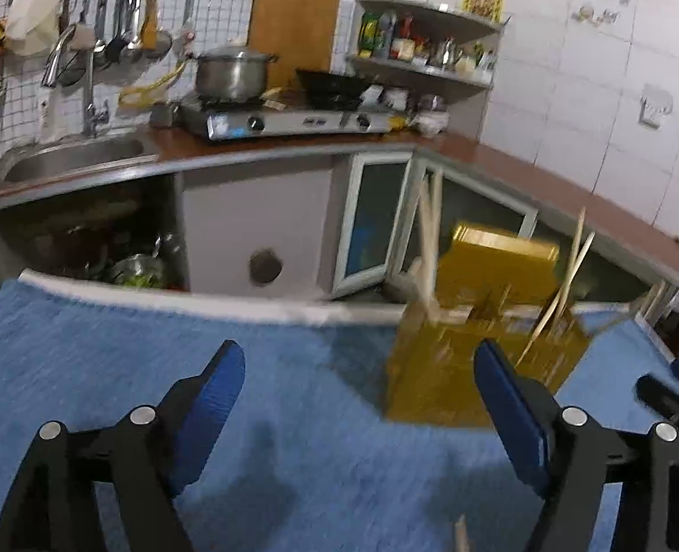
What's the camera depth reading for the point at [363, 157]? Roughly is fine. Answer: Roughly 120 cm.
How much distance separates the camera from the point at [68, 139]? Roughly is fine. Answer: Maybe 91 cm.
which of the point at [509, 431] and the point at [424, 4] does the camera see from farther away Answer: The point at [424, 4] is the more distant one.
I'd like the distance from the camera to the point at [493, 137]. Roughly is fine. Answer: Maybe 161 cm.
